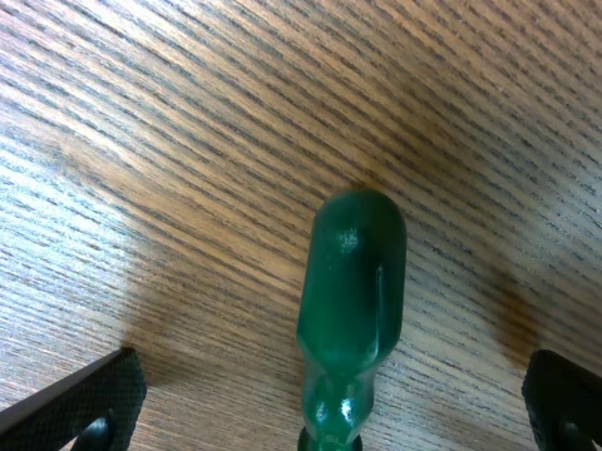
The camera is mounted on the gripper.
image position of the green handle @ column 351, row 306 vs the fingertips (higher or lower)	higher
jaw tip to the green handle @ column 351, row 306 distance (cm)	3.4
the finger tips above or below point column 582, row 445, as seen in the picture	above
